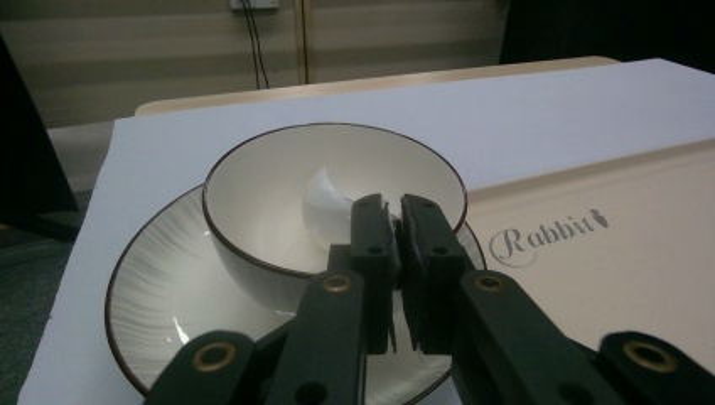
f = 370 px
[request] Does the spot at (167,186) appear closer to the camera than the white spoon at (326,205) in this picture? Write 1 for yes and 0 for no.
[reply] 0
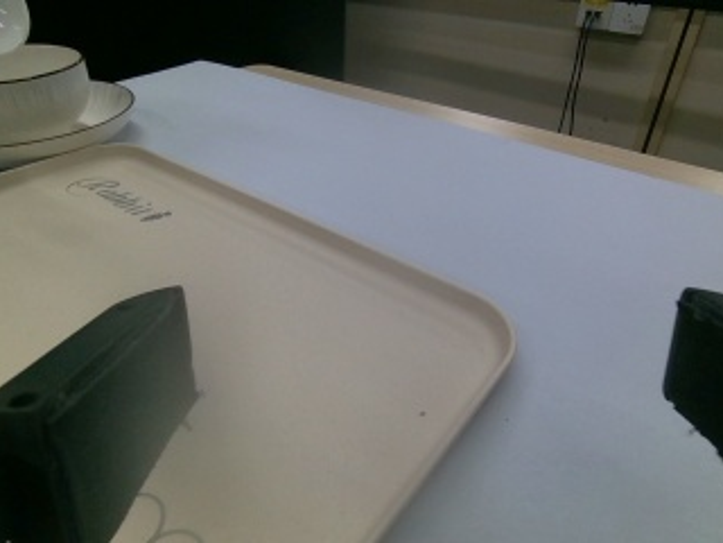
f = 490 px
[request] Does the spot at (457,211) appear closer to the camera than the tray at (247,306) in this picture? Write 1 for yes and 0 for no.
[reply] 0
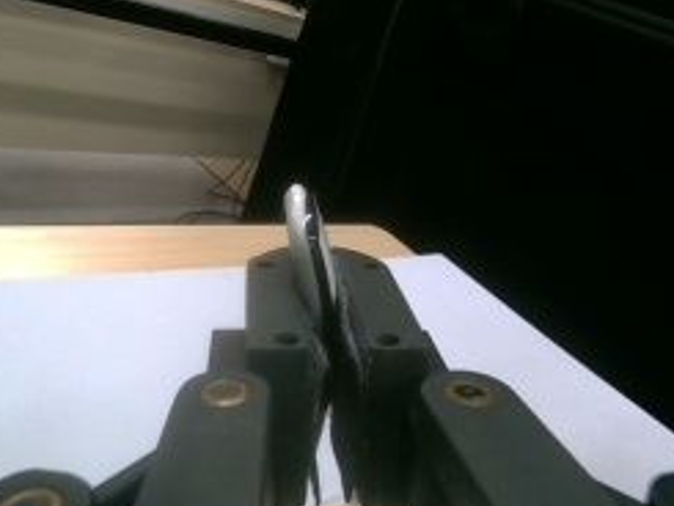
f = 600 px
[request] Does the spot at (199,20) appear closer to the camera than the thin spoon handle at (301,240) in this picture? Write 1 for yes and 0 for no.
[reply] 0
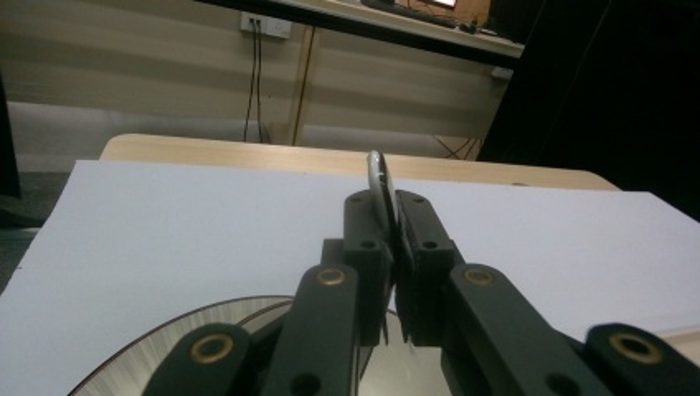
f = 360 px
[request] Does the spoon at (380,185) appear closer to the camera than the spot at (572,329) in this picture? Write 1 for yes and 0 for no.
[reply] 1
